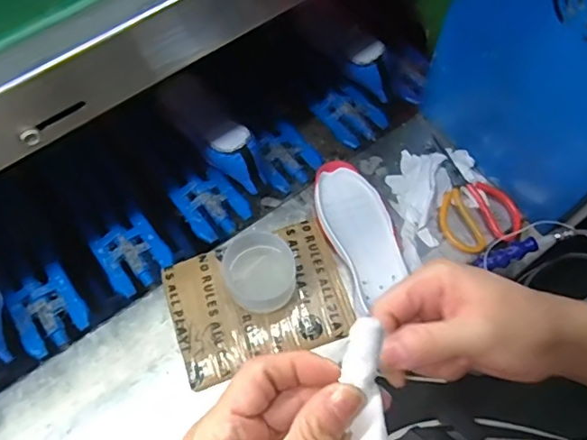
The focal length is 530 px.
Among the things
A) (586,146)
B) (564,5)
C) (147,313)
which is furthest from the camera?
(147,313)

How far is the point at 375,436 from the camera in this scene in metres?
0.26

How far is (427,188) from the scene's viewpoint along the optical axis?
0.80 m

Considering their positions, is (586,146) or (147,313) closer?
(586,146)

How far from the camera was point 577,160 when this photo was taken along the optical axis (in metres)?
0.68

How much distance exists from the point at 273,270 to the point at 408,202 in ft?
0.80

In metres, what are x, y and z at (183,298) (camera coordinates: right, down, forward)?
(-0.153, 0.110, 0.740)

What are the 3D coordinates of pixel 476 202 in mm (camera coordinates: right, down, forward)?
(284, -27, 812)

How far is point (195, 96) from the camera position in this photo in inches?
34.30

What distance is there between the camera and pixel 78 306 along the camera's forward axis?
0.79 meters

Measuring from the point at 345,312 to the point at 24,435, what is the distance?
0.44 metres

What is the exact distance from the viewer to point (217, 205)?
849 millimetres

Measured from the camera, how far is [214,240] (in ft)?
2.73

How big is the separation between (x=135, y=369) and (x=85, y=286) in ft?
1.07

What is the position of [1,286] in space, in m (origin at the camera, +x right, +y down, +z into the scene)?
(-0.432, 0.098, 0.795)

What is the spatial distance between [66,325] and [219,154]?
0.33m

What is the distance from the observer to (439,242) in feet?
2.54

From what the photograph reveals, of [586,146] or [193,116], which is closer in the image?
[586,146]

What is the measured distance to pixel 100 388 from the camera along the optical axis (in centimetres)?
70.5

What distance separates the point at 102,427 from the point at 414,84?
2.454ft

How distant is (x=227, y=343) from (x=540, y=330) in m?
0.48

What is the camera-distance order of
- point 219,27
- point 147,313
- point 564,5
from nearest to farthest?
point 564,5, point 147,313, point 219,27

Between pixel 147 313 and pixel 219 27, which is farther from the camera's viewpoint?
pixel 219 27
